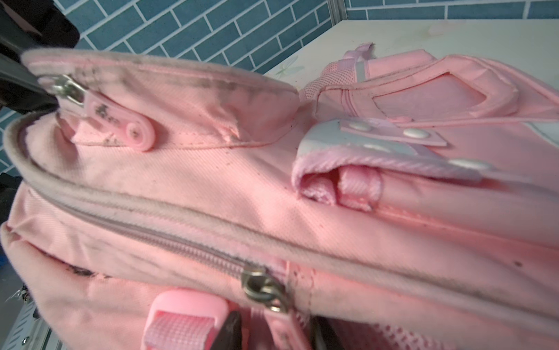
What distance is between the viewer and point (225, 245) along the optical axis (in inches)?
3.13

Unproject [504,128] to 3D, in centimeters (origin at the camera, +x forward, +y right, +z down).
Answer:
(15.3, 14.0, -2.7)

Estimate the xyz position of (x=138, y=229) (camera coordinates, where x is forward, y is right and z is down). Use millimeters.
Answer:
(90, -56, 20)

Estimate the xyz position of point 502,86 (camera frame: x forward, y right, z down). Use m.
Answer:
(0.203, 0.181, -0.068)

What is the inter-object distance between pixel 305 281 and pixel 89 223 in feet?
0.315

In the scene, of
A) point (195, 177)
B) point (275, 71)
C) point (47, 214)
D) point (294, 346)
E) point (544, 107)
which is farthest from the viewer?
point (275, 71)

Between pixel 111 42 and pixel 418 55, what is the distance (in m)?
0.617

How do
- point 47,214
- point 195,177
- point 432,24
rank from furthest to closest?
point 432,24 → point 47,214 → point 195,177

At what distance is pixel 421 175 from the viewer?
83mm

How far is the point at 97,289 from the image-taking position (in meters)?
0.119

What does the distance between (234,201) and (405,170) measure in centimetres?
6.2

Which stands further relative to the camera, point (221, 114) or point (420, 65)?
point (420, 65)

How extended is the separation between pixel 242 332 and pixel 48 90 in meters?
0.119

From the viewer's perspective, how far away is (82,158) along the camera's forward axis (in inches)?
4.23

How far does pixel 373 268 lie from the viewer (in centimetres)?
7.0

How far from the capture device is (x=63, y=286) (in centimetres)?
12.1

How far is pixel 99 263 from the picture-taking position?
110mm

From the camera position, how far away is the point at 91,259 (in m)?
0.111

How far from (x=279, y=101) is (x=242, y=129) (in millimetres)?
30

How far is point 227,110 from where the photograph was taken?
10.0 centimetres

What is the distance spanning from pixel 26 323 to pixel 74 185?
42.4 cm

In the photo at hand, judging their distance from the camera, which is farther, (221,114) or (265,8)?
(265,8)

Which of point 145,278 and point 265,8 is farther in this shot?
point 265,8
